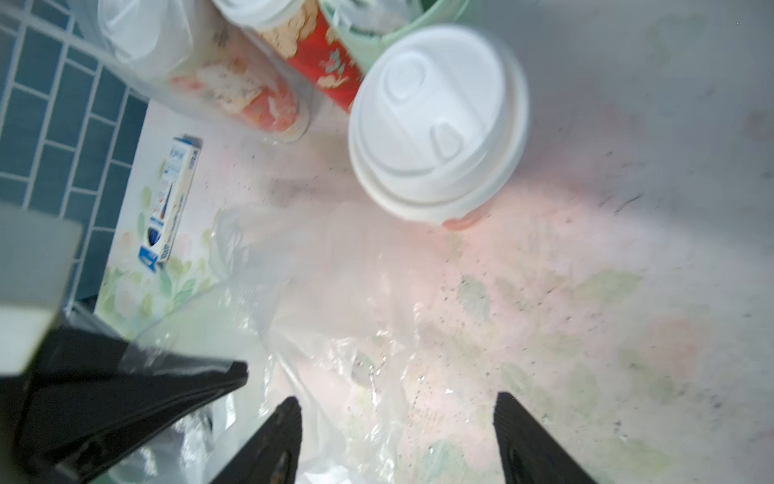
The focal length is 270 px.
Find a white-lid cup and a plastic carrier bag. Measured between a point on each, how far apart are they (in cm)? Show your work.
White-lid cup: at (439, 122), depth ≈ 12.6 cm
Plastic carrier bag: at (313, 309), depth ≈ 35.0 cm
Offset across the image ≈ 17.6 cm
Depth offset = 35.0 − 12.6 = 22.4 cm
Distance = √(offset across the image² + depth offset²) = √(17.6² + 22.4²) = 28.5 cm
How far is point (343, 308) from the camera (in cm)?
33.6
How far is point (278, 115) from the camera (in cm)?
32.4
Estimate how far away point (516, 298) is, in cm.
27.3
